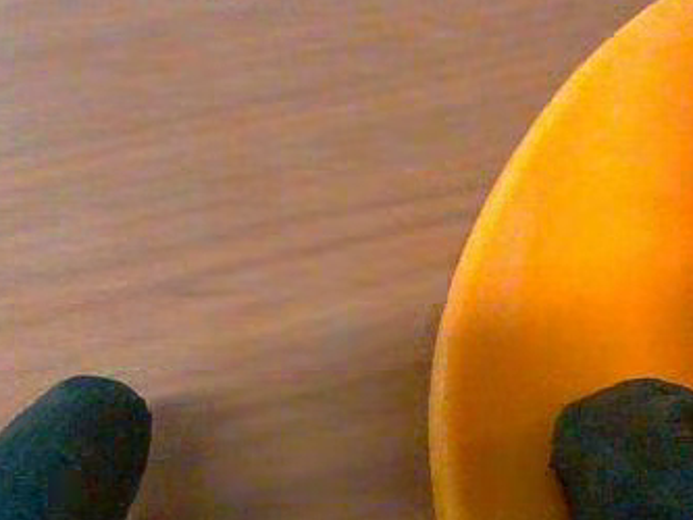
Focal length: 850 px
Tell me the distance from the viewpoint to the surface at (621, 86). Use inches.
Somewhere near 4.7 in.
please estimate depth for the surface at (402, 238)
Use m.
The surface at (402, 238) sits about 0.134 m away.
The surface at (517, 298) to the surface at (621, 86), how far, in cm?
Straight line: 3.4 cm.
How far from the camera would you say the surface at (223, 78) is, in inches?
Maybe 6.1 in.
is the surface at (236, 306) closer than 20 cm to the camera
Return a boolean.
True
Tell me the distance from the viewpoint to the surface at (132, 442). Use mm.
It's about 91 mm away.
